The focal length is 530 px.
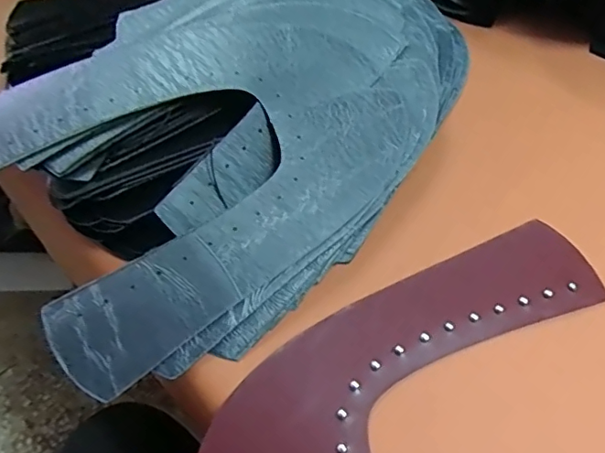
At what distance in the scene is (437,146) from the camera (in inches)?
15.52

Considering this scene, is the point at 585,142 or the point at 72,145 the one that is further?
the point at 585,142

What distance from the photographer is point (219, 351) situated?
0.308 m

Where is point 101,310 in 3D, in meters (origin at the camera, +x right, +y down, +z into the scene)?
(-0.117, 0.049, 0.320)

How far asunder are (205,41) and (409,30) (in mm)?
157

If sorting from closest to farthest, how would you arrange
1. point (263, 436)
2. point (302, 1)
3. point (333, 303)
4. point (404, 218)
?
point (263, 436)
point (333, 303)
point (404, 218)
point (302, 1)

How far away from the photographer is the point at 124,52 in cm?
38.4

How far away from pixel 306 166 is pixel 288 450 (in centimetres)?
17.0

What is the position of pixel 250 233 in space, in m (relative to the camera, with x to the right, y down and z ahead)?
(-0.031, 0.004, 0.326)

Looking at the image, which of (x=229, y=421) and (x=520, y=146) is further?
(x=520, y=146)

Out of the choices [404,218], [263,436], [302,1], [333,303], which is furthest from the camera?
[302,1]

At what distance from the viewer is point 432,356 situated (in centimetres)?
30.4

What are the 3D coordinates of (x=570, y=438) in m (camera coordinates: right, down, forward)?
(0.145, 0.114, 0.279)

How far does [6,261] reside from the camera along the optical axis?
1.193 metres

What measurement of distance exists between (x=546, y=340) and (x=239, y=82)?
25.6 centimetres

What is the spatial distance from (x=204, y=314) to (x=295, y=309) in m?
0.053

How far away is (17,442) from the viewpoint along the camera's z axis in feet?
3.271

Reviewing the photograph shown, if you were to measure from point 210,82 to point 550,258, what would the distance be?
0.829 feet

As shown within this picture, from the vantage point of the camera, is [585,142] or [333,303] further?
[585,142]

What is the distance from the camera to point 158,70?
364mm

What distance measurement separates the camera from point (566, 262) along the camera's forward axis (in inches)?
13.11

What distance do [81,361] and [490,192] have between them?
281 mm

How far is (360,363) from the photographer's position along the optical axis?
0.300 m
